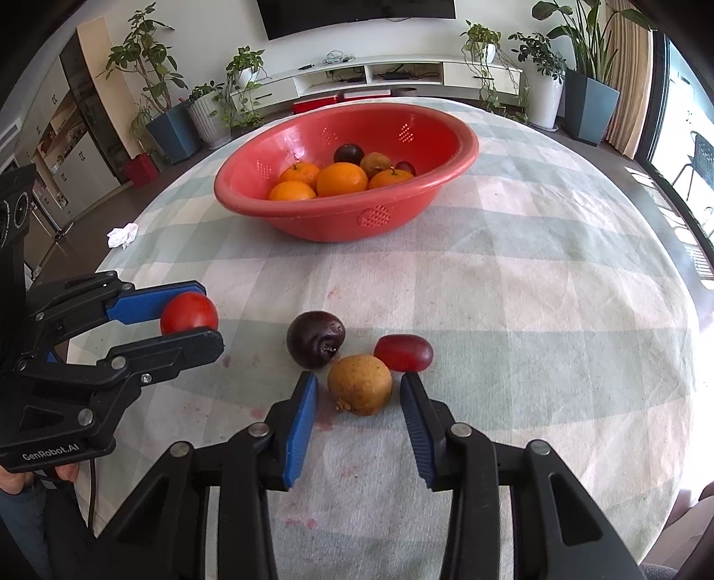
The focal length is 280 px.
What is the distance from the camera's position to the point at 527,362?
0.121 m

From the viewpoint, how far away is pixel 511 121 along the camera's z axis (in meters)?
0.296

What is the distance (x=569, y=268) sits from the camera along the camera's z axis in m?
0.145

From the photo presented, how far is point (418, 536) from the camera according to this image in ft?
0.281

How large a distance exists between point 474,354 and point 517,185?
6.89 inches

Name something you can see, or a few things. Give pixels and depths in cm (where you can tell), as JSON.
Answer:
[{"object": "crumpled white tissue", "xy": [123, 236]}, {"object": "pale green checked cloth", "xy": [535, 290], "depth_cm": 14.1}, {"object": "red grape-like fruit", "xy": [404, 352], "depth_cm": 12.1}, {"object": "red colander bowl", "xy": [379, 218], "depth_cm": 14.9}, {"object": "tomato", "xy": [188, 312], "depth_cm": 10.9}, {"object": "yellow-brown round fruit", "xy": [360, 385], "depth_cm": 10.8}]

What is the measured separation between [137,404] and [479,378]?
22.1cm

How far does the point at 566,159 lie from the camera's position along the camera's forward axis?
22.8cm

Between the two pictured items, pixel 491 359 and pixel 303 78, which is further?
pixel 303 78

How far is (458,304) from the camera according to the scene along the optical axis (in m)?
0.146

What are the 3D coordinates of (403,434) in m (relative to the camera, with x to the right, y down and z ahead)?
(0.020, 0.057, 0.114)

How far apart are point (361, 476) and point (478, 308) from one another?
106mm

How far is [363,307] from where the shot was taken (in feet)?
0.508

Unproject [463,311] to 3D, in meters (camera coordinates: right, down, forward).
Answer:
(0.058, 0.001, 0.143)

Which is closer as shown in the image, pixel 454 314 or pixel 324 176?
pixel 454 314

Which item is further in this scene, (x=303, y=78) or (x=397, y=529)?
(x=303, y=78)

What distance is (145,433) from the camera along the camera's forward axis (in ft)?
0.416

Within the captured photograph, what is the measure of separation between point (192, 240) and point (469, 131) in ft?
0.849
